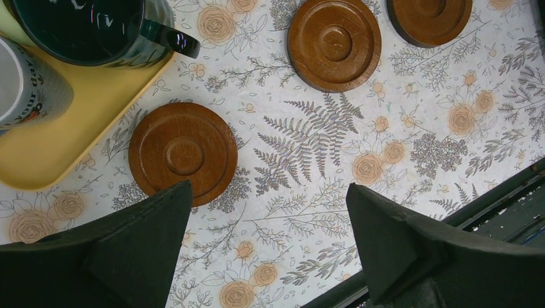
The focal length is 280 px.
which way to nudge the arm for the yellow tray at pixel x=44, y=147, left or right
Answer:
left
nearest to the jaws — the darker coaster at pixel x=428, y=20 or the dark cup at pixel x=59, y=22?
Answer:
the dark cup
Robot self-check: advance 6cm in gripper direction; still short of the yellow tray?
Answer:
yes
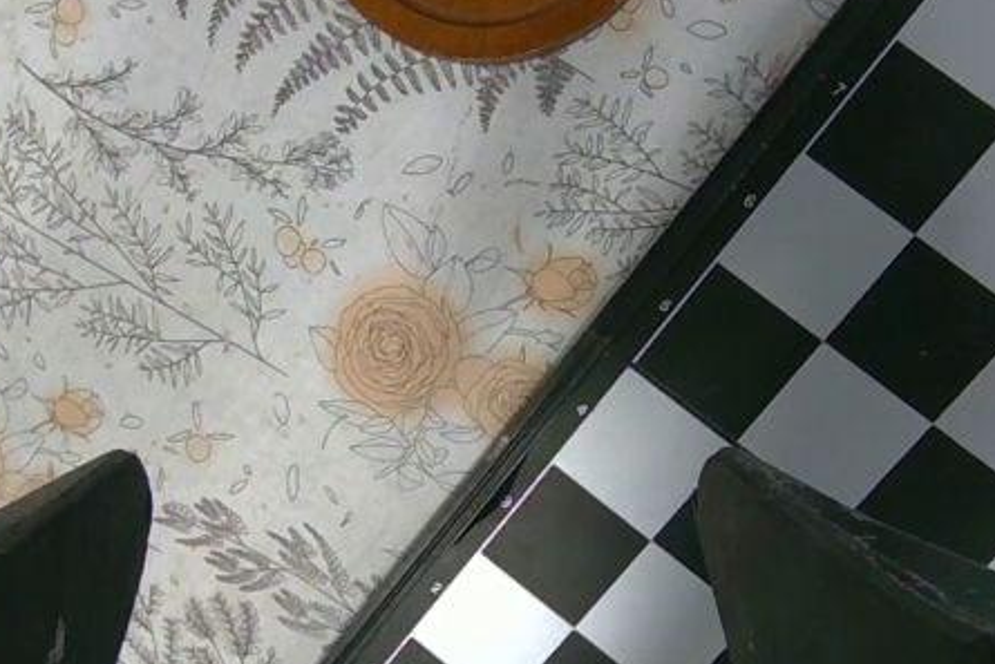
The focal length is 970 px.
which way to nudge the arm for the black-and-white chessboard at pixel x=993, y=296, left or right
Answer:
right
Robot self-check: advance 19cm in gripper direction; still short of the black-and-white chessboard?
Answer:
no
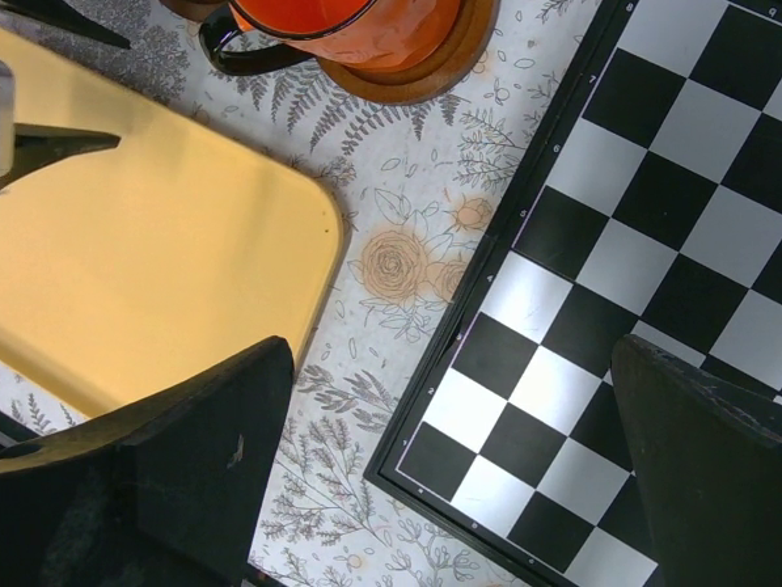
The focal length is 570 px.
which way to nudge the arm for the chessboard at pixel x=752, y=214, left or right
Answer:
right
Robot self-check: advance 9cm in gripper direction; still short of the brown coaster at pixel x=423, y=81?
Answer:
yes
